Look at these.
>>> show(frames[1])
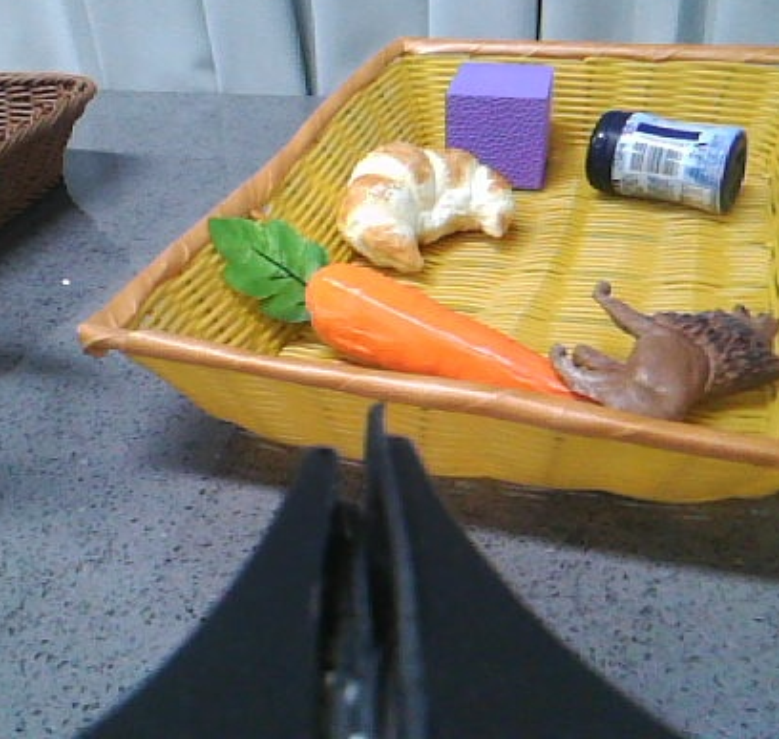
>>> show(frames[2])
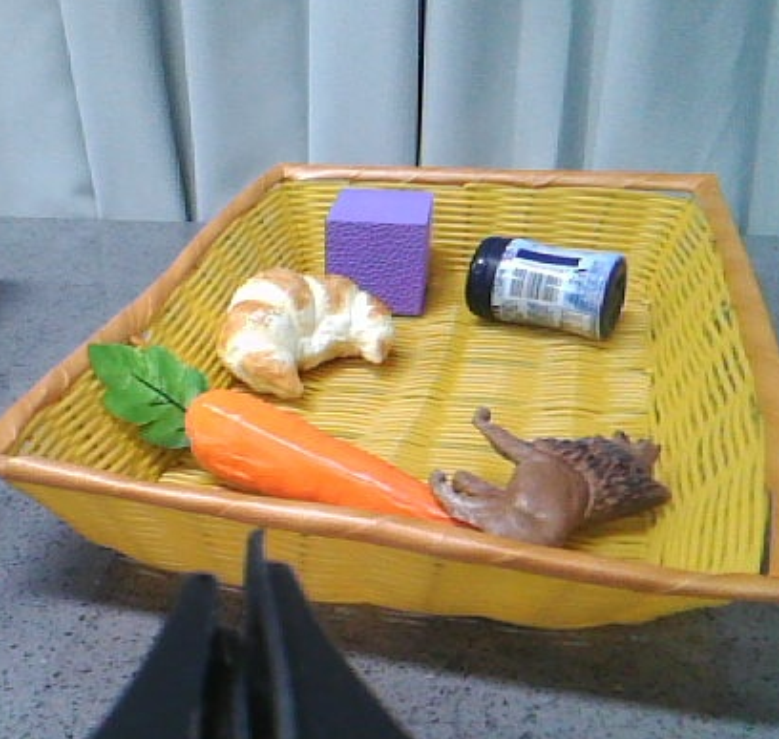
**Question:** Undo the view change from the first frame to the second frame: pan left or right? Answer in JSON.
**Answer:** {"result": "left"}

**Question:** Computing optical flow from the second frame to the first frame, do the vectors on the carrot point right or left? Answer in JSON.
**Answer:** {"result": "right"}

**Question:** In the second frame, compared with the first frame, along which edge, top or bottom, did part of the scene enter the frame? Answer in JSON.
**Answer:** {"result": "top"}

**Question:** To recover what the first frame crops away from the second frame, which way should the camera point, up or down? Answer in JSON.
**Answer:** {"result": "up"}

